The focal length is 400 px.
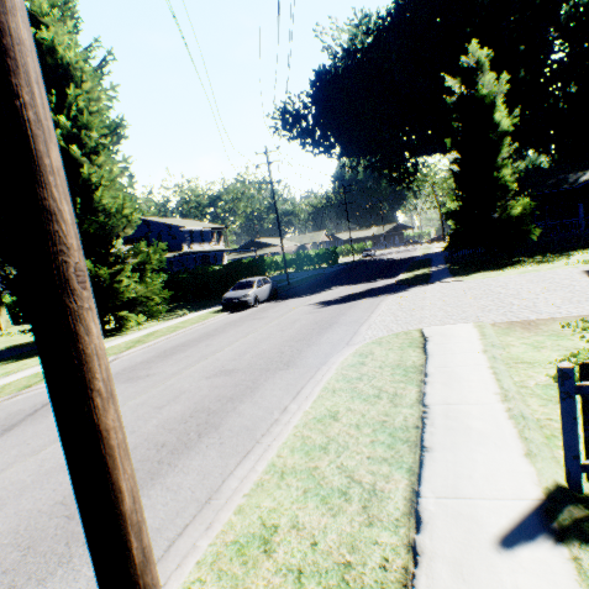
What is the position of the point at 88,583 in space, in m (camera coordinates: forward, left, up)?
(3.81, 1.93, -2.73)

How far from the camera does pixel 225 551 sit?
370cm

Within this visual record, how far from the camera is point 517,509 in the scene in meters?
3.47

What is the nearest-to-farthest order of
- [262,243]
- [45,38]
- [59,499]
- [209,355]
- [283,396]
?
[59,499] < [283,396] < [209,355] < [45,38] < [262,243]

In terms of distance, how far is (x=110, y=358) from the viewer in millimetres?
14432

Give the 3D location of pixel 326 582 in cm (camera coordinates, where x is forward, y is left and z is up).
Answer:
(312, -27, -232)

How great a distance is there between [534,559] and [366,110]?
47.9m

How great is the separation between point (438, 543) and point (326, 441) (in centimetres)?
231

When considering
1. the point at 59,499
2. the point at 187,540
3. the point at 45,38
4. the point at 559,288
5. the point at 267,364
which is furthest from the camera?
the point at 45,38

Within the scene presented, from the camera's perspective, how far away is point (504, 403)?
5.59 metres

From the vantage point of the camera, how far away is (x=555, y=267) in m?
19.5

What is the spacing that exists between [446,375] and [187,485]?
4692 mm

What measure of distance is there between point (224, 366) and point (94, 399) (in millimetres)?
9689

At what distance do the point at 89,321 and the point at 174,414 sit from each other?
6987 mm

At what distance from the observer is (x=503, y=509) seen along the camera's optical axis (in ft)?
11.5

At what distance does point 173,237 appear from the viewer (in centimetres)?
5093

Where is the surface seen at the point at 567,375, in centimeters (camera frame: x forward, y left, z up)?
(354, -258, -77)

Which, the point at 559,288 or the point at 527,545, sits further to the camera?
the point at 559,288

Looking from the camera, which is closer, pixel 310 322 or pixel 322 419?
pixel 322 419

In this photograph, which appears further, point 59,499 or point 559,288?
point 559,288

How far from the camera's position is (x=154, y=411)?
8248mm

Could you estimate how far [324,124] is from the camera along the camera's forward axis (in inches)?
1996

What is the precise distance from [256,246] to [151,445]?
73192mm
